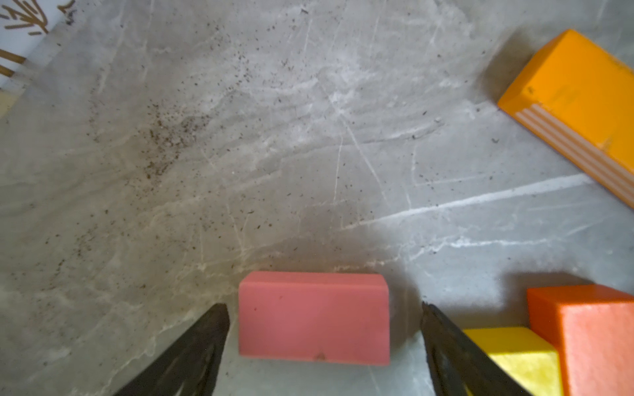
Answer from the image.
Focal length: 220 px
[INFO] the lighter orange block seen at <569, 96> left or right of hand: Right
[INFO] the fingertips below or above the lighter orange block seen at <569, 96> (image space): Below
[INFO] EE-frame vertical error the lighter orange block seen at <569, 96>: 8.1 cm up
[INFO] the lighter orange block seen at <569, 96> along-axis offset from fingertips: 2.5 cm
